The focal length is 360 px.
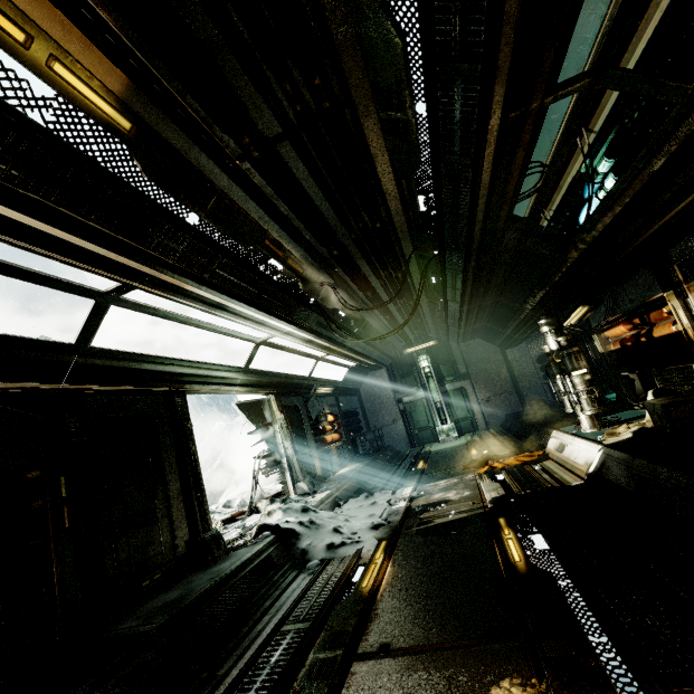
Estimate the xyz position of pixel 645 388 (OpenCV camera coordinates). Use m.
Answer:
(6.48, 0.90, 7.78)

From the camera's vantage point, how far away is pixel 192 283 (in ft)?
14.8

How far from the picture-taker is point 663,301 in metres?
6.37

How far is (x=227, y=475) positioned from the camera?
2130 centimetres

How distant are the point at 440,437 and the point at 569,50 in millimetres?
14105

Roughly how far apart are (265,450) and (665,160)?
9022 millimetres

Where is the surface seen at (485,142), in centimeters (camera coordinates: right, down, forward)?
(134, -197, 346)

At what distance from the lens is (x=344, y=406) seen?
50.0ft

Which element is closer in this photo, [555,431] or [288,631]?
[288,631]

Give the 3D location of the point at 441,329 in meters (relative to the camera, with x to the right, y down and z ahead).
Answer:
(3.82, -0.71, 14.37)

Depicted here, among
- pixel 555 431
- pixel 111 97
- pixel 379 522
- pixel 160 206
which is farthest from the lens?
pixel 555 431

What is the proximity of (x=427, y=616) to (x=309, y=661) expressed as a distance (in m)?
1.10

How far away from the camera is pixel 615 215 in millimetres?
4508

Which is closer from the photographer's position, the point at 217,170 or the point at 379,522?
the point at 217,170

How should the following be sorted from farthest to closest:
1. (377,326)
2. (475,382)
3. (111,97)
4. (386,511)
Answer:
(475,382)
(377,326)
(386,511)
(111,97)

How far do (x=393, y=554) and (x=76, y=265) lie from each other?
5.13m

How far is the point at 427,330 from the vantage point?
16.2 metres

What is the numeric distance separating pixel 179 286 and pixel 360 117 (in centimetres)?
287

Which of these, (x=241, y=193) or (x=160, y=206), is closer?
(x=160, y=206)

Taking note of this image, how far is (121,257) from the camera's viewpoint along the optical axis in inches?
143

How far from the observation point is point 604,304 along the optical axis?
802 cm

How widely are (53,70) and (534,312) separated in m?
9.89

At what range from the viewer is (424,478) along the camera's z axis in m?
9.33
